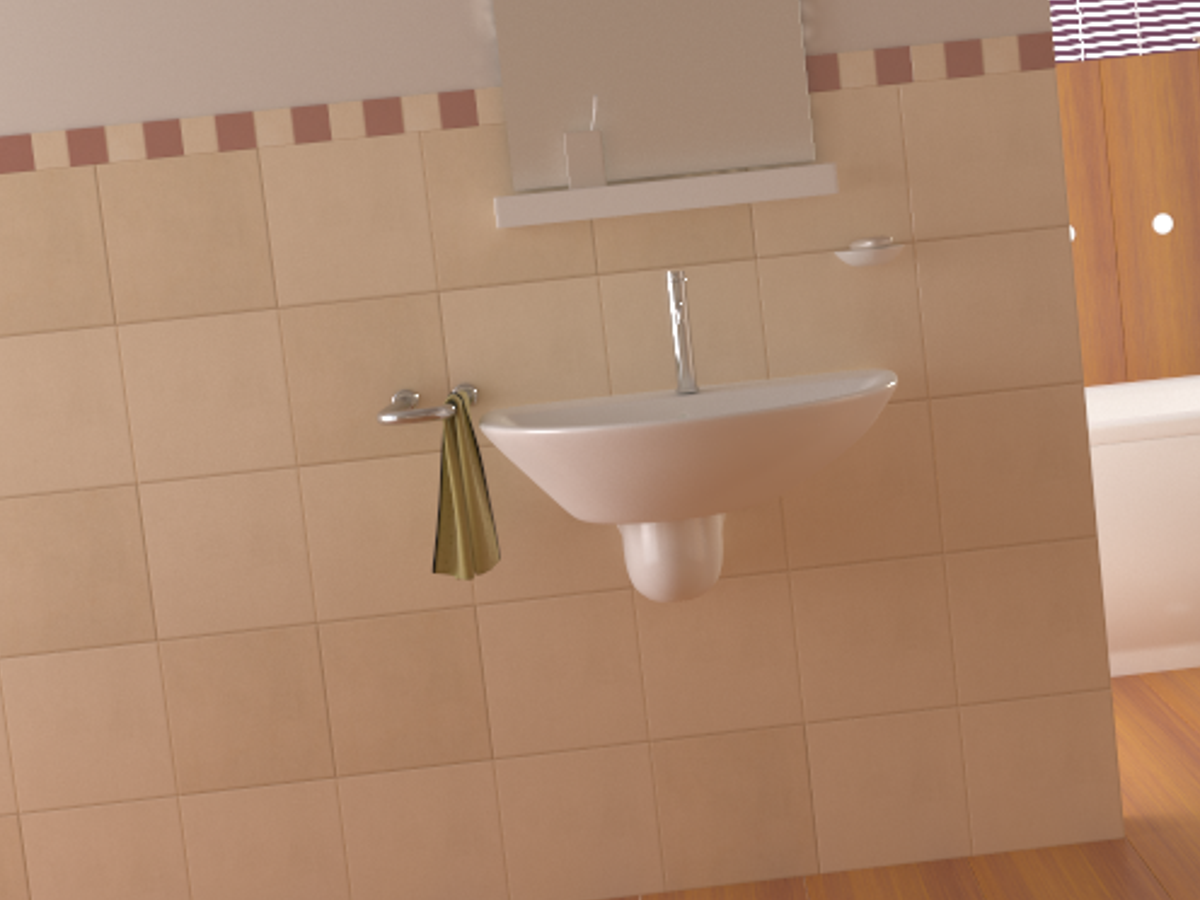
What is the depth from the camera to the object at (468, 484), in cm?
344.5
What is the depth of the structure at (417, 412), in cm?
343.5
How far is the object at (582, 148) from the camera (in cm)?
350.4
